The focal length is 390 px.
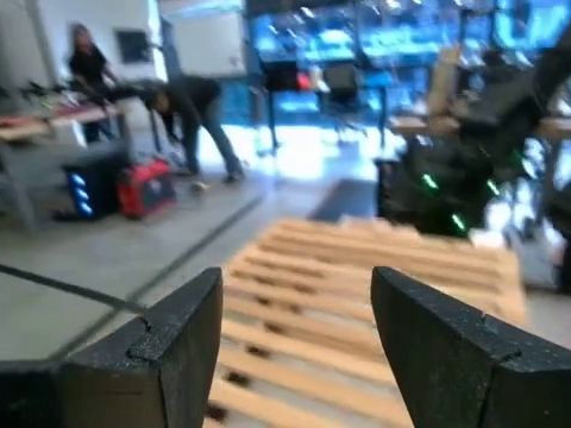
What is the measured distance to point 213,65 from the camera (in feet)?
14.415

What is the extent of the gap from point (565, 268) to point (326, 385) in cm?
50.6

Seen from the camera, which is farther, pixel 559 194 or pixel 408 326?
pixel 559 194

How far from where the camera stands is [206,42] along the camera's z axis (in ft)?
14.126

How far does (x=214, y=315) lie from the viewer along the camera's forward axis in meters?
0.093

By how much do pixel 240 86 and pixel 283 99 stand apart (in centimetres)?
52.6

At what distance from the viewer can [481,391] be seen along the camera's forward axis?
0.063 metres

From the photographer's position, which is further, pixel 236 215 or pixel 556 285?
pixel 236 215

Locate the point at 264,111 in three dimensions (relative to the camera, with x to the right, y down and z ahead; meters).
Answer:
(-0.251, -1.194, 4.477)

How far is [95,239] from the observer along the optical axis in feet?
10.195

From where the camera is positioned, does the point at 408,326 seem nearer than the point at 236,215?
Yes

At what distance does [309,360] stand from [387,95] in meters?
4.100

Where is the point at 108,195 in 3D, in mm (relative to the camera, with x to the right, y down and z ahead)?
(-1676, -175, 3540)

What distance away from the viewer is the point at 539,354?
62 mm

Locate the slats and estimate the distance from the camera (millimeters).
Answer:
[342, 300], 323 millimeters

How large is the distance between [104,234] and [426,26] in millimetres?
3496

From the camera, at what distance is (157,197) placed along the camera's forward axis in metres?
3.602

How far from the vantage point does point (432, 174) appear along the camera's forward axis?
465mm
